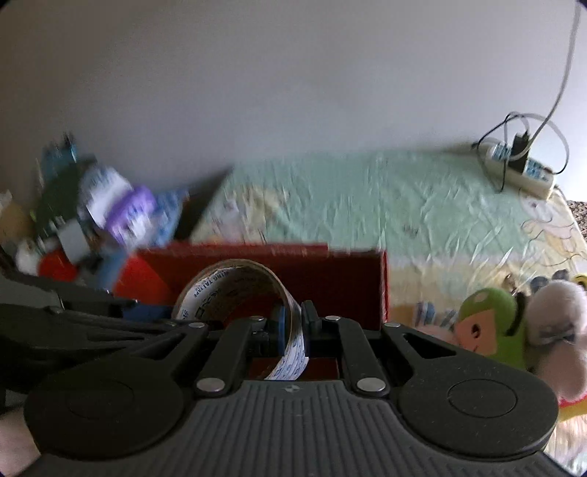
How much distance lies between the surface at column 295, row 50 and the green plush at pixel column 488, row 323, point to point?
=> From the surface at column 295, row 50 to the green plush at pixel column 488, row 323 it is 53.9 cm.
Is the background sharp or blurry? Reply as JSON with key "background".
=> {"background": "blurry"}
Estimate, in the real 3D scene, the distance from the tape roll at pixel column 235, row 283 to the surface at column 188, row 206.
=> In the real scene, the tape roll at pixel column 235, row 283 and the surface at column 188, row 206 are separated by 60.5 cm, point to point.
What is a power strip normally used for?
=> Powering several electrical devices
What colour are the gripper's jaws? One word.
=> Black
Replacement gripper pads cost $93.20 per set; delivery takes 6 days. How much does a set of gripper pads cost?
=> A set of gripper pads costs $93.20.
